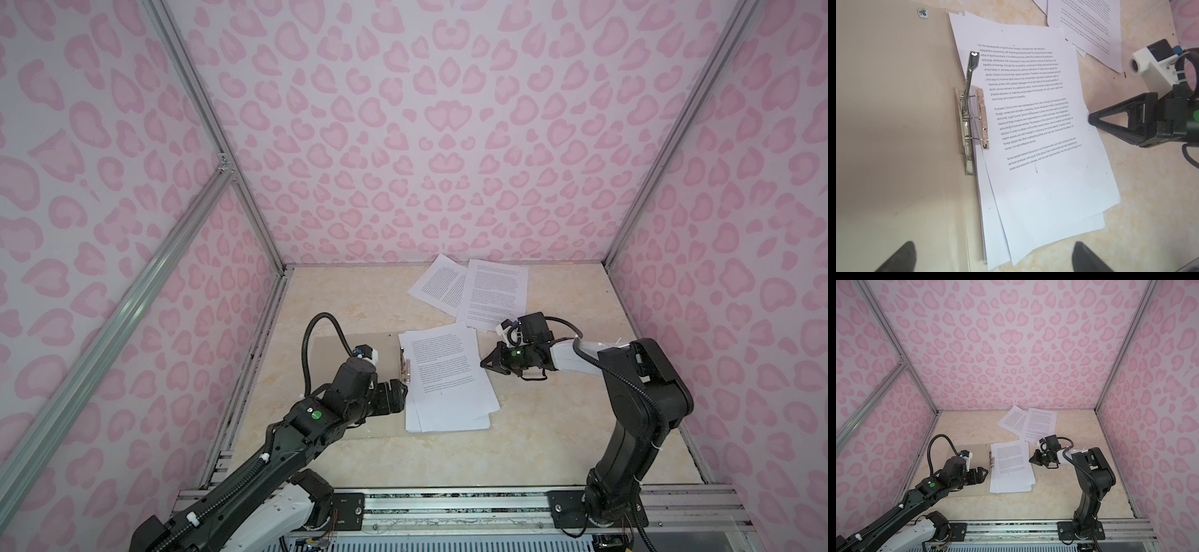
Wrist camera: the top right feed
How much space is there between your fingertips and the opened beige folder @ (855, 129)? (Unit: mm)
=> 172 millimeters
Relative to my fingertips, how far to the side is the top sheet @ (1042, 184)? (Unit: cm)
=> 7.3 centimeters right
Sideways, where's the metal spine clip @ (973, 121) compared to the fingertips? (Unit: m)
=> 0.021 meters left
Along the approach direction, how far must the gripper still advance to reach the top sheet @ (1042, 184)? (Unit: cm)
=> 14.7 centimeters
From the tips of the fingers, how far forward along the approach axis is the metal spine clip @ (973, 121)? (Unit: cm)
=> 13.9 centimeters
